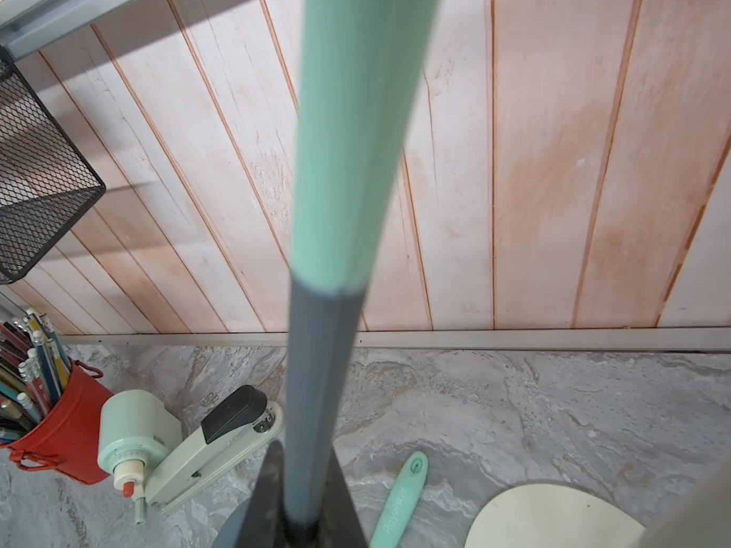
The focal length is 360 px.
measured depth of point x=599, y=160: 28.9 centimetres
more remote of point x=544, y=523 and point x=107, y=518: Point x=107, y=518
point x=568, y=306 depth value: 38.9 centimetres
